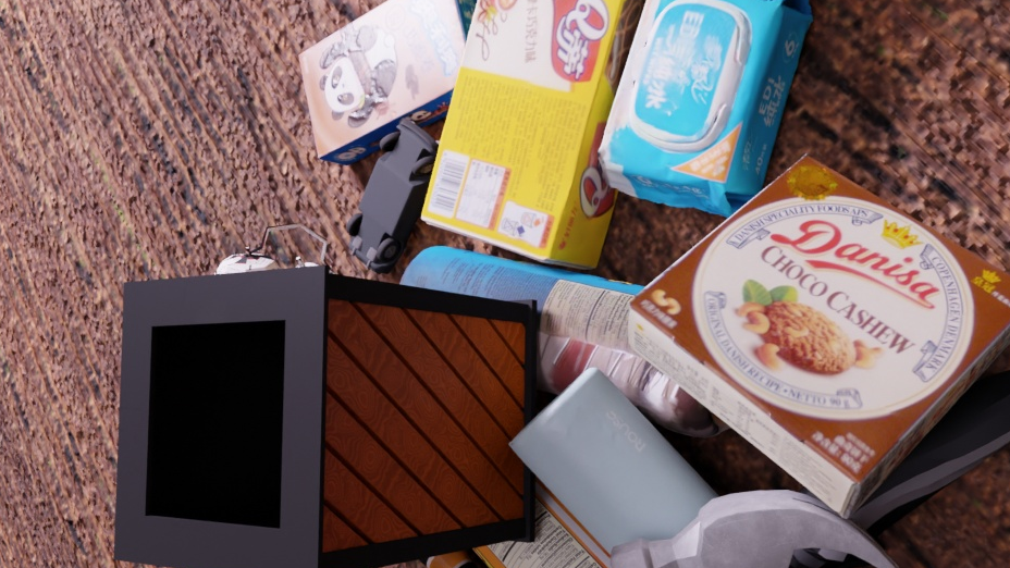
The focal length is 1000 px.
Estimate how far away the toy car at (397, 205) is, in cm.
71.7
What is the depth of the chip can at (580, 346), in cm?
61.5
